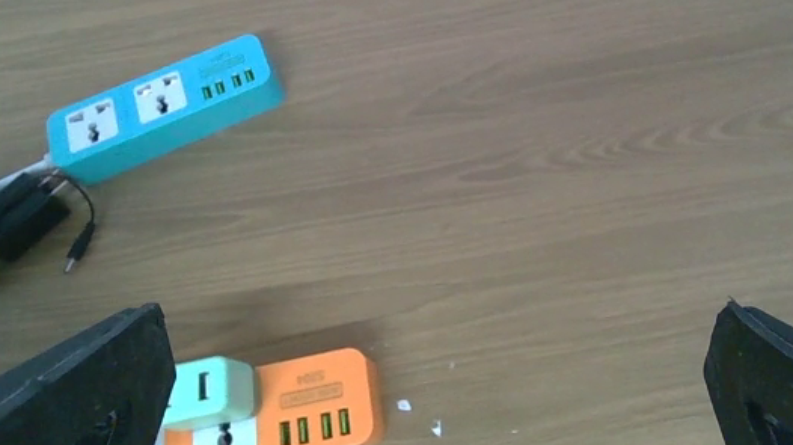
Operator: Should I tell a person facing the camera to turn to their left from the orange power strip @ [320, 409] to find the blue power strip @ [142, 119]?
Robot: No
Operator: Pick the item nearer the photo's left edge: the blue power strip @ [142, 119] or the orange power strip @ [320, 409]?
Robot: The blue power strip
